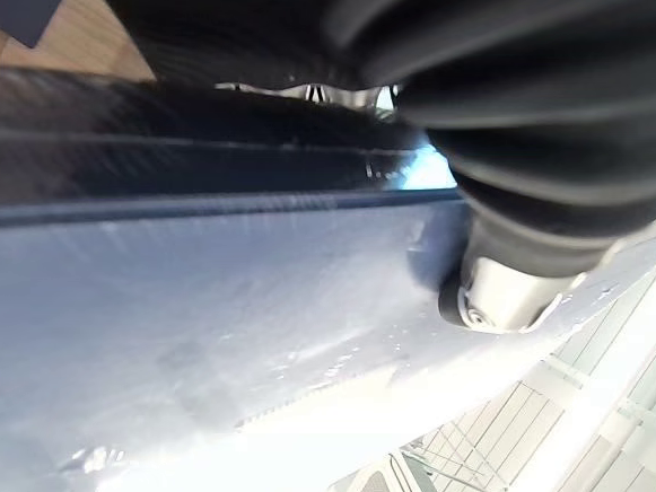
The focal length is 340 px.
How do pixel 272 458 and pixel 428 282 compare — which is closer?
pixel 428 282

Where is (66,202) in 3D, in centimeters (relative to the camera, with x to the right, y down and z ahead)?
(-3.4, -0.6, 4.5)

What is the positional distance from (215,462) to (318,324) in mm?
79

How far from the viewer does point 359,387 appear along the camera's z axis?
136 mm

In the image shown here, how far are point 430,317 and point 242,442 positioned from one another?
3.21 inches

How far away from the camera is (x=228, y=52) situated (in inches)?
2.52

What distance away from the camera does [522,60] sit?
0.052m

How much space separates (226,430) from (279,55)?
0.105 metres

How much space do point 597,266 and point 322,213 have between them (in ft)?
0.220

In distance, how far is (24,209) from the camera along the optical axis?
42 mm

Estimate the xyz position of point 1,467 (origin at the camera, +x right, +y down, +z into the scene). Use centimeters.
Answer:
(-6.6, 4.5, 6.6)

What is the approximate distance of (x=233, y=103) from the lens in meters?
0.064

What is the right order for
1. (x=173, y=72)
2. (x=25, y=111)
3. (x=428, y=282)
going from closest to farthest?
(x=25, y=111) < (x=173, y=72) < (x=428, y=282)

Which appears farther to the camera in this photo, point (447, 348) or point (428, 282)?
point (447, 348)

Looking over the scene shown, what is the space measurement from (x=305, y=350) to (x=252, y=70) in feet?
0.221

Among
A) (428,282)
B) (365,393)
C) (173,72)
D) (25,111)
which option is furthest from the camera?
(365,393)

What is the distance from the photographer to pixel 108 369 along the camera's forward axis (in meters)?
0.065

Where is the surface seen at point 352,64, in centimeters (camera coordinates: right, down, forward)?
(0.5, -3.3, 6.5)

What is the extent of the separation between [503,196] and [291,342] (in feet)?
0.191

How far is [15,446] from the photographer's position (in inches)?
2.54

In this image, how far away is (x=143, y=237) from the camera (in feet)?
0.163

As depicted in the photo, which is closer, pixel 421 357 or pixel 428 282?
pixel 428 282

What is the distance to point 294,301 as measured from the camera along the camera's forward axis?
0.074m
